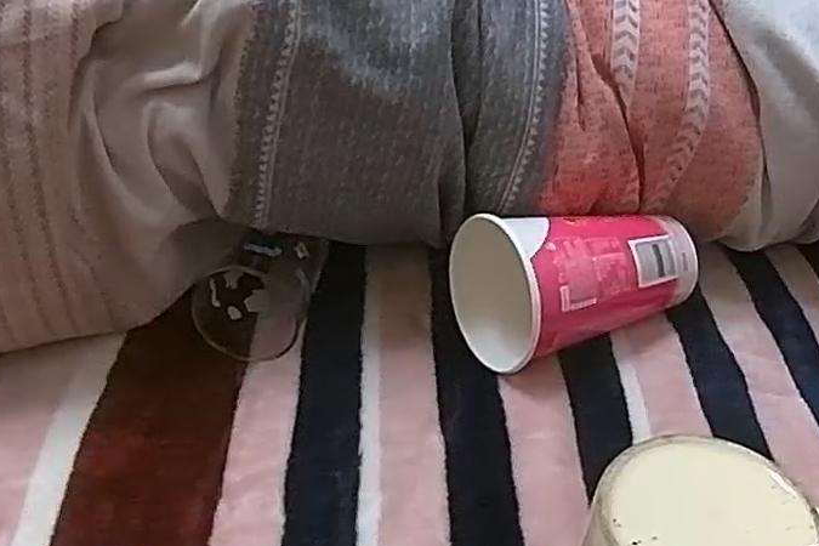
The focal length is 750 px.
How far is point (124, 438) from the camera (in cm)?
33.6
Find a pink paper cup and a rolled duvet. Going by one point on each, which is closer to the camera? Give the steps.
Pink paper cup: at (566, 284), depth ≈ 36.2 cm
Rolled duvet: at (352, 61), depth ≈ 31.9 cm
Comparison: 31.9 < 36.2
Answer: rolled duvet
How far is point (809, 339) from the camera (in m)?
0.44
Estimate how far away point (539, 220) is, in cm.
38.6
